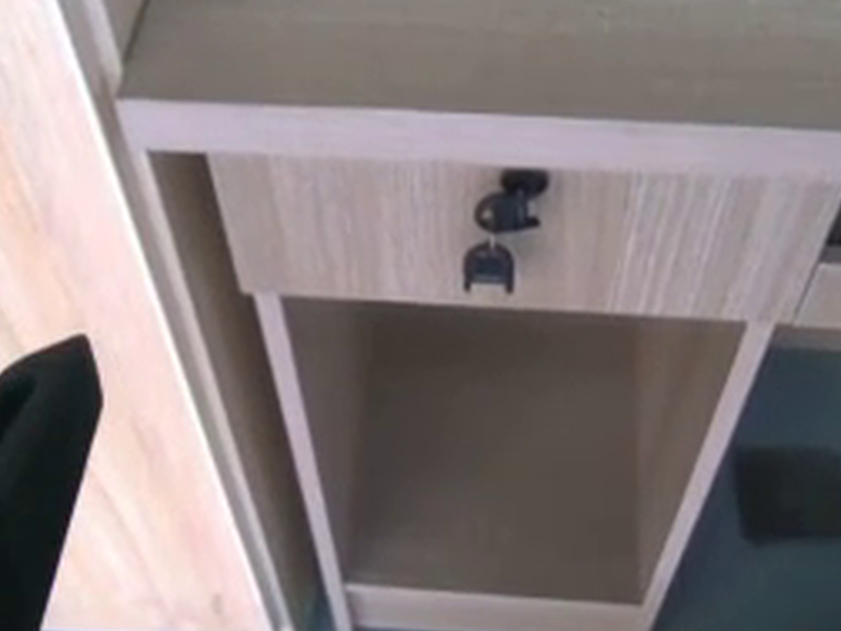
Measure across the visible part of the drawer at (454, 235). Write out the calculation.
Actual size ≈ 29.4 cm
Edge pixels: (229, 226), (815, 252)
Size in pixels = √((815 − 229)² + (252 − 226)²) = 587 px
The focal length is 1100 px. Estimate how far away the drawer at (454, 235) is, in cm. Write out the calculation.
Distance = focal length × actual size / size in pixels = 1100 × 29.4 / 587 = 55.1 cm
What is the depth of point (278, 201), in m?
0.538
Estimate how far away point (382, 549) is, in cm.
102.7
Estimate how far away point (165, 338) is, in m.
0.621
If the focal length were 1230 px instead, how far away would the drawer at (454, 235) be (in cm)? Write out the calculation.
Distance = focal length × actual size / size in pixels = 1230 × 29.4 / 587 = 61.6 cm
